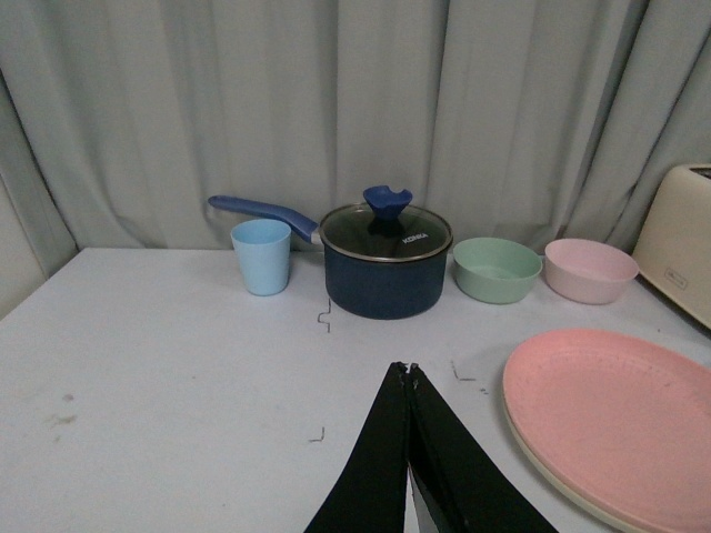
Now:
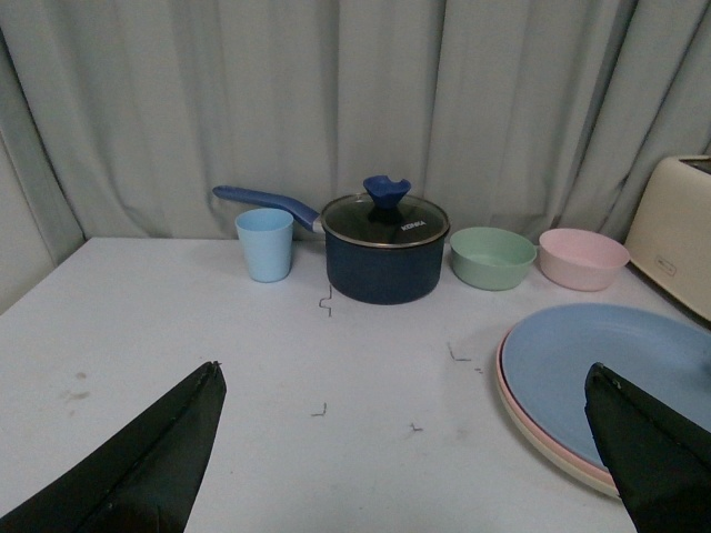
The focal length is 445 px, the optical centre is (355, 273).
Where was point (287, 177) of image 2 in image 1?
[284, 186]
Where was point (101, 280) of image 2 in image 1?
[93, 293]
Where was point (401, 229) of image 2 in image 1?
[402, 242]
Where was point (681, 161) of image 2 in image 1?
[691, 170]
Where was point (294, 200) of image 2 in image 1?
[292, 210]
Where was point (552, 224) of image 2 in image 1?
[558, 234]
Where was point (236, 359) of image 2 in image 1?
[230, 379]
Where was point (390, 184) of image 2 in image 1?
[391, 195]
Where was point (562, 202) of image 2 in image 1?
[568, 211]
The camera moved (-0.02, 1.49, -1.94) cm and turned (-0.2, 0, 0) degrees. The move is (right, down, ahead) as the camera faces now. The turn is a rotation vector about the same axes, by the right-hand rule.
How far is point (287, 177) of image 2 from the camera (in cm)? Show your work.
Same point in image 1: (284, 186)
Lens distortion: small
With the camera's turn undone = (284, 186) rotated by (0.2, 0, 0) degrees = (284, 184)
Disparity in y = 184 - 177 = 7 px, too small to triangulate
Depth by eye ≈ 63.1 cm
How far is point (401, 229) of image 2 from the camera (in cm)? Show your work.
Same point in image 1: (402, 242)
Lens distortion: small
With the camera's turn undone = (402, 242) rotated by (0.2, 0, 0) degrees = (402, 240)
Disparity in y = 240 - 229 = 11 px
Pixels from centre = 240 - 273 = -33 px
Depth = (focal length * move down - pixels from centre * move ahead) / disparity = (445 * 1.49 - (-33) * (-1.94)) / 11 = (663.05 - 64.02) / 11 = 599.03 / 11 = 54.5 cm
